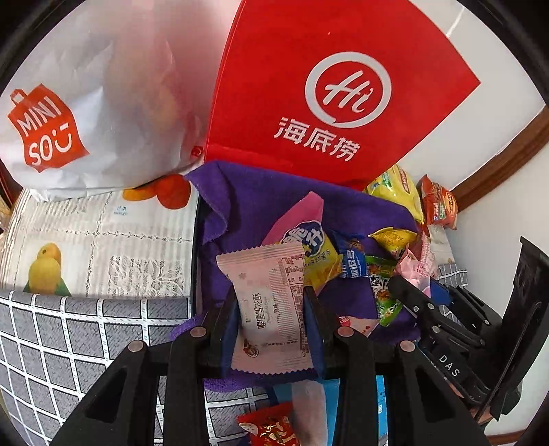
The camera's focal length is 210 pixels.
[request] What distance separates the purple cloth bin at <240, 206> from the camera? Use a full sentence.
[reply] The z-distance from the camera to the purple cloth bin at <240, 206> is 22.9 cm.
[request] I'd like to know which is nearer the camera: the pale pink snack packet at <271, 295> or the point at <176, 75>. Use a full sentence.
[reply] Looking at the pale pink snack packet at <271, 295> and the point at <176, 75>, what sits nearer the lens is the pale pink snack packet at <271, 295>.
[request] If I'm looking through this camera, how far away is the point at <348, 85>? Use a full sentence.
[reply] Along the camera's viewing axis, the point at <348, 85> is 14.0 cm out.
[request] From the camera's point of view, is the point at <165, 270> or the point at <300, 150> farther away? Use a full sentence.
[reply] Seen from the camera, of the point at <300, 150> and the point at <165, 270> the further one is the point at <300, 150>.
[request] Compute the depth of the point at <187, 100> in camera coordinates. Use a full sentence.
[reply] The camera is separated from the point at <187, 100> by 17.9 cm.
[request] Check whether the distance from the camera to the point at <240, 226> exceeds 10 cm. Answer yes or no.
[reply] Yes
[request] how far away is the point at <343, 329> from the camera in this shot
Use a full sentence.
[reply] Looking through the camera, the point at <343, 329> is about 7.5 cm away.
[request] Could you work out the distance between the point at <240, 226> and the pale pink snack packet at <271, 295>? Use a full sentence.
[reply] The estimated distance from the pale pink snack packet at <271, 295> to the point at <240, 226> is 12.5 cm.
